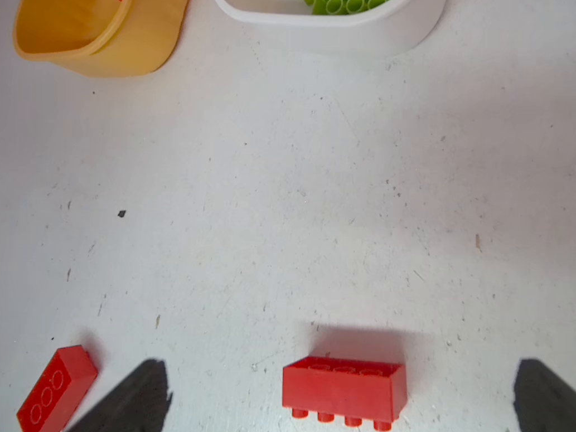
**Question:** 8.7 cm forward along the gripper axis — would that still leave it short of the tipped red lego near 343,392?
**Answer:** No

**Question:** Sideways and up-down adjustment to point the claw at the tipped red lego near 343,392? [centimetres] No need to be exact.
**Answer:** right: 1, down: 10

